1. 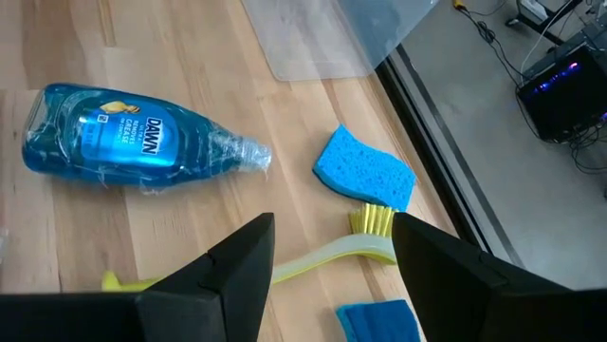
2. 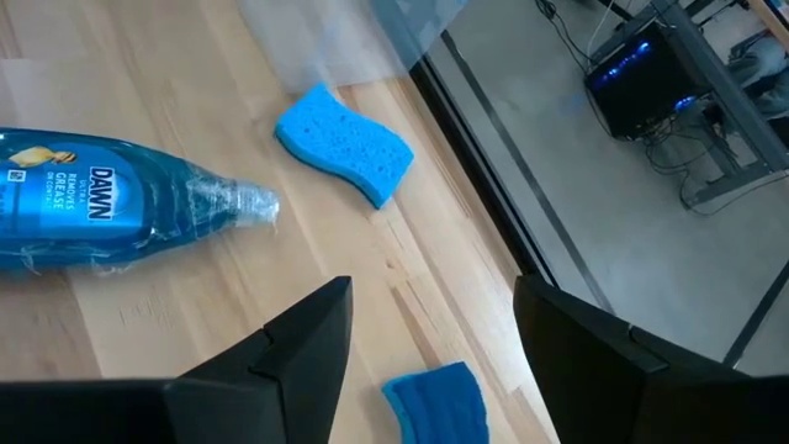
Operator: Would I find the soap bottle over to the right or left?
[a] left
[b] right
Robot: [a] left
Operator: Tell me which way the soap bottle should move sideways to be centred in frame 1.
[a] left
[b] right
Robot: [b] right
